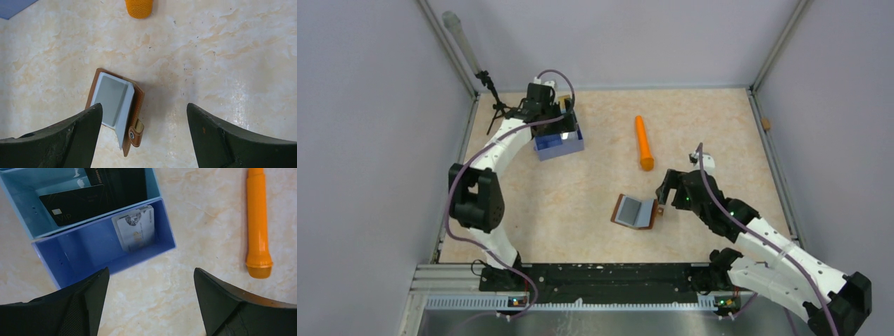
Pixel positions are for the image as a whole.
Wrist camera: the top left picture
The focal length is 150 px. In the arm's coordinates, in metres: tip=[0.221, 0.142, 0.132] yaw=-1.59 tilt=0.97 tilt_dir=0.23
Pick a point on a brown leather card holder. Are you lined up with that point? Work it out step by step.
Brown leather card holder: at (138, 97)
Spot straight below the gripper: (169, 100)
Error right in the picture ≈ -0.034 m
Error up in the picture ≈ 0.005 m
Picture right, in the arm's axes = (cos(yaw), sin(yaw)) = (cos(-1.59), sin(-1.59)) = (-0.019, -1.000)
Picture up, in the arm's axes = (-sin(yaw), cos(yaw)) = (1.000, -0.019)
Move = error right × picture right + error up × picture up = -0.034 × (-0.019, -1.000) + 0.005 × (1.000, -0.019) = (0.006, 0.034) m
Target = tip + move = (0.221, 0.142) + (0.006, 0.034) = (0.227, 0.176) m
Length of the move = √(0.006² + 0.034²) = 0.035 m
Lined up (within 0.02 m)? 0.035 ≥ 0.02, so no
